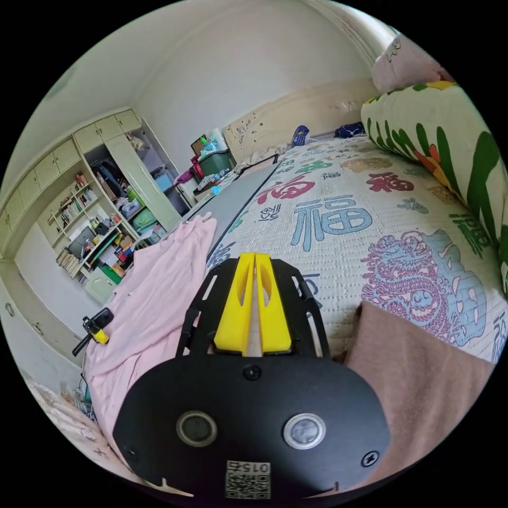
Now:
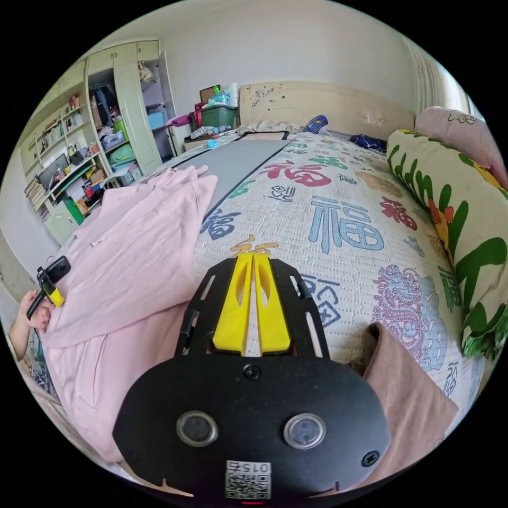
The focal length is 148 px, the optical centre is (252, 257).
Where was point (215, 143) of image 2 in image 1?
[218, 188]
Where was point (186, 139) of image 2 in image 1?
[195, 192]
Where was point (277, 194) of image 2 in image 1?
[265, 216]
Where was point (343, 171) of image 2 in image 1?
[327, 169]
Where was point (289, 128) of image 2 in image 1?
[278, 150]
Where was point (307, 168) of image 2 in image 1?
[292, 182]
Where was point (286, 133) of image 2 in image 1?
[275, 156]
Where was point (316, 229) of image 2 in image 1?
[299, 233]
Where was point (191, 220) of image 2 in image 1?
[197, 258]
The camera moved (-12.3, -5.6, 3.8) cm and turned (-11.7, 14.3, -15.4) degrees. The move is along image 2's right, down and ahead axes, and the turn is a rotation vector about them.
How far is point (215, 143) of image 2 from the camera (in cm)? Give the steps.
Same point in image 1: (218, 188)
Lens distortion: too large to triangulate
Estimated depth ≈ 151.6 cm
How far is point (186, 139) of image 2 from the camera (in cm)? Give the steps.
Same point in image 1: (195, 192)
Lens distortion: too large to triangulate
Estimated depth ≈ 233.6 cm
